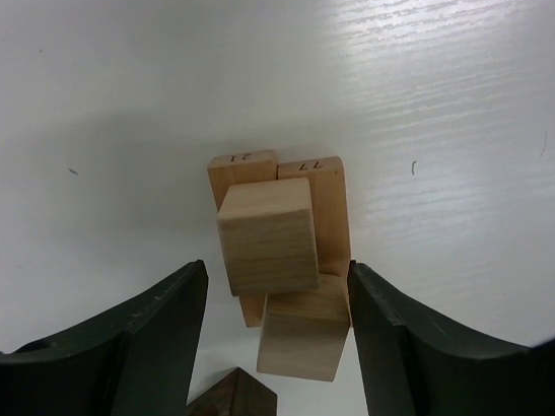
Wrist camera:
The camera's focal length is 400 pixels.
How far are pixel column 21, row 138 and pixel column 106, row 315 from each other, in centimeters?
10 centimeters

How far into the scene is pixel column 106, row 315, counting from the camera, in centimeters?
9 centimeters

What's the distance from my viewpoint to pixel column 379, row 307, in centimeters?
9 centimeters

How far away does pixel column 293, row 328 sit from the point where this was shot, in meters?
0.14 meters

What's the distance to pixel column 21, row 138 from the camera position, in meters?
0.16 meters

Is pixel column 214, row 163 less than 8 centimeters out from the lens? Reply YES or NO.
NO

